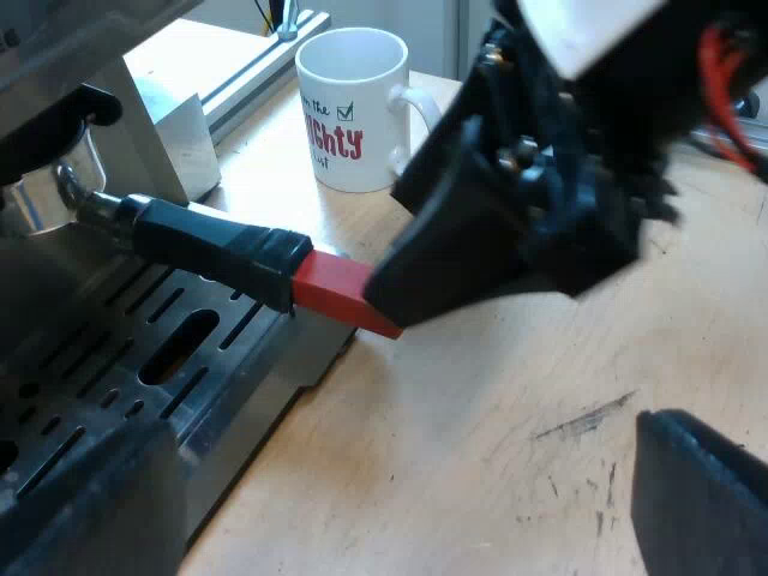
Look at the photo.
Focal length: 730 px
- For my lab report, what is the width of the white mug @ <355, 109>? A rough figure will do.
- roughly 0.10 meters
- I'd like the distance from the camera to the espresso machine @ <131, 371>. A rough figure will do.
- About 0.37 meters from the camera.
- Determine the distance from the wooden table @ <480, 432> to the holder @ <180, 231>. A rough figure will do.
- Somewhere around 0.20 meters.
